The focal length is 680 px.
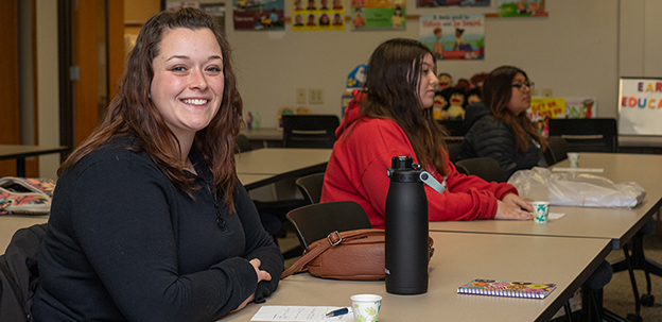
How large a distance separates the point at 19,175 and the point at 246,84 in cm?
253

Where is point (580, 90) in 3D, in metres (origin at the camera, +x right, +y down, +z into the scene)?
(2.11, -0.59, 5.71)

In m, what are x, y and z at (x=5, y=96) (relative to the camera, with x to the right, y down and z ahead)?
(-3.06, -0.61, 6.36)

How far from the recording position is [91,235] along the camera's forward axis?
1082 millimetres

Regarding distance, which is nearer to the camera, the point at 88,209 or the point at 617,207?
the point at 88,209

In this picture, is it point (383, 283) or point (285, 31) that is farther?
point (285, 31)

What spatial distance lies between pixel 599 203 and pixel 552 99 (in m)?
3.49

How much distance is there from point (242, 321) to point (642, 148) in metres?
4.72

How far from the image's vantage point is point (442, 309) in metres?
1.24

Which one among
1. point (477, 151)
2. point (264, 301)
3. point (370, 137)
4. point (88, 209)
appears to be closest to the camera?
point (88, 209)

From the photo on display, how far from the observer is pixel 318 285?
1.44 meters

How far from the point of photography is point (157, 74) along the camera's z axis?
1.27m

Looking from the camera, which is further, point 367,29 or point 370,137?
point 367,29

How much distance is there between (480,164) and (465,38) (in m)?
3.16

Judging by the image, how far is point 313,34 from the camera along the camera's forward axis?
6.37 metres

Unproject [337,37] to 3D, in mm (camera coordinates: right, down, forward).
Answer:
(64, -1146, 6301)

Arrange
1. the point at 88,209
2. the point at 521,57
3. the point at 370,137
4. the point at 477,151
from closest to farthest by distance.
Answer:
the point at 88,209 < the point at 370,137 < the point at 477,151 < the point at 521,57

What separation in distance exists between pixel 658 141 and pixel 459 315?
4345 millimetres

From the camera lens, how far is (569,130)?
5.07 m

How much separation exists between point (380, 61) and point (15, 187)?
4.53ft

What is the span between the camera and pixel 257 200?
13.4 ft

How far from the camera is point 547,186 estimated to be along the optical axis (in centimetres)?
254

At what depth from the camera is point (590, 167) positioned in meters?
3.79
